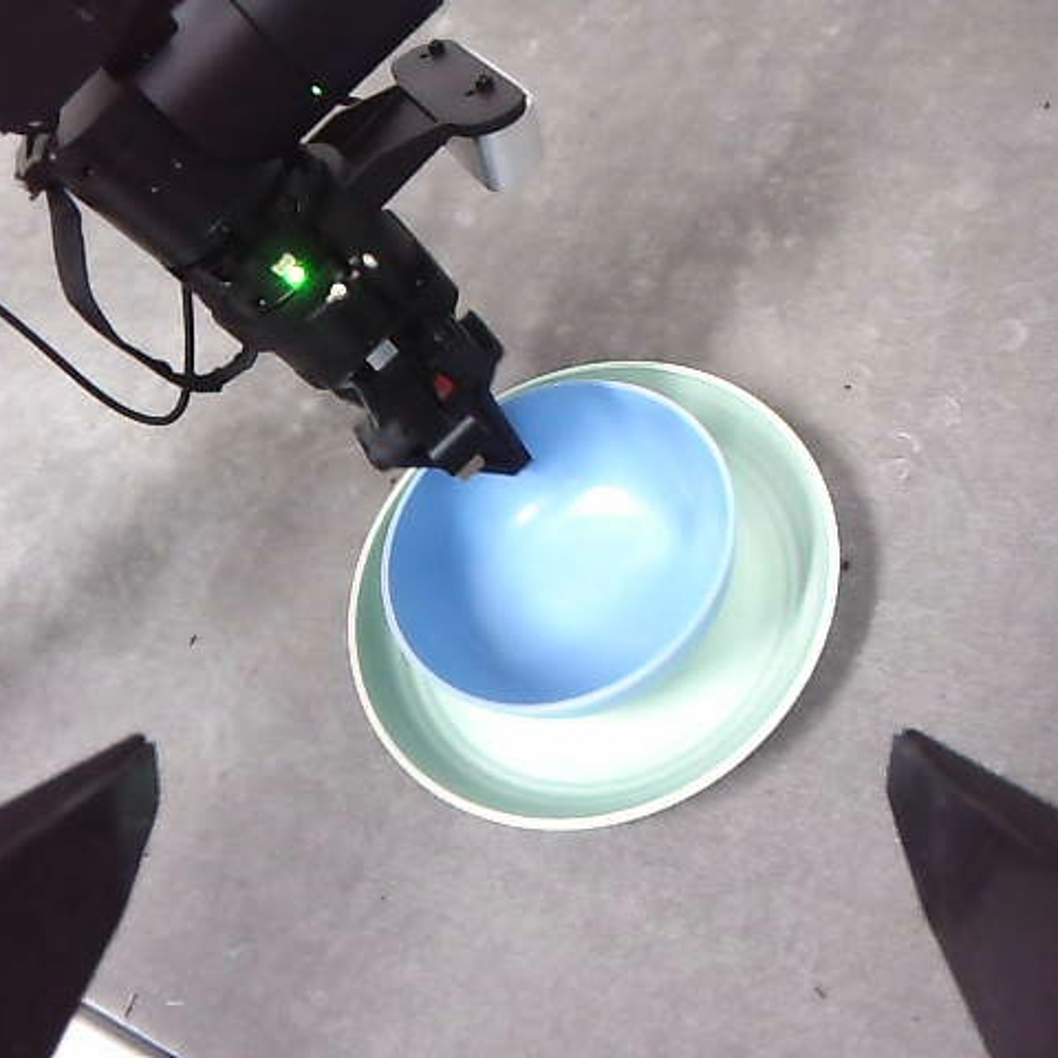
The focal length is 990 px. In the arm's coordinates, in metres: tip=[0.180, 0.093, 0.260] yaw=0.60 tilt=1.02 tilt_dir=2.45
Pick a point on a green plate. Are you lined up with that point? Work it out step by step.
Green plate: pixel (768, 598)
Going straight down, the gripper lands at: (838, 1024)
Error right in the image ≈ 0.000 m
Error up in the image ≈ 0.144 m
Image right, in the arm's axes = (cos(yaw), sin(yaw)) = (cos(0.60), sin(0.60)) = (0.825, 0.565)
Image up, in the arm's axes = (-sin(yaw), cos(yaw)) = (-0.565, 0.825)
Move = error right × image right + error up × image up = 0.000 × (0.825, 0.565) + 0.144 × (-0.565, 0.825) = (-0.081, 0.119) m
Target = tip + move = (0.180, 0.093) + (-0.081, 0.119) = (0.099, 0.212) m
Distance to move = √((-0.081)² + 0.119²) = 0.144 m
Lined up (within 0.02 m)? 0.144 ≥ 0.02, so no
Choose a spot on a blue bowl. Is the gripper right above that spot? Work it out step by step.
Blue bowl: pixel (560, 547)
Going straight down, the gripper lands at: (838, 1024)
Error right in the image ≈ -0.080 m
Error up in the image ≈ 0.181 m
Image right, in the arm's axes = (cos(yaw), sin(yaw)) = (cos(0.60), sin(0.60)) = (0.825, 0.565)
Image up, in the arm's axes = (-sin(yaw), cos(yaw)) = (-0.565, 0.825)
Move = error right × image right + error up × image up = -0.080 × (0.825, 0.565) + 0.181 × (-0.565, 0.825) = (-0.168, 0.104) m
Target = tip + move = (0.180, 0.093) + (-0.168, 0.104) = (0.012, 0.197) m
Distance to move = √((-0.168)² + 0.104²) = 0.198 m
Lined up (within 0.02 m)? 0.198 ≥ 0.02, so no
